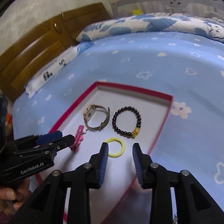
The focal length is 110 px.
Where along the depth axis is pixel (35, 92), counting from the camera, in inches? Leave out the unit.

23.6

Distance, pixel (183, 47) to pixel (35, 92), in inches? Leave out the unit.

35.8

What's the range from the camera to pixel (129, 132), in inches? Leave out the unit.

7.1

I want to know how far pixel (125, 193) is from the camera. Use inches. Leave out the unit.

4.8

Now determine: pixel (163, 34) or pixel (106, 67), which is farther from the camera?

pixel (163, 34)

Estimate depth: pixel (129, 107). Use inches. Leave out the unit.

8.6

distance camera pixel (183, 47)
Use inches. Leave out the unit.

12.9

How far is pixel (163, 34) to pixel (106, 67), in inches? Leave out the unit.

19.7

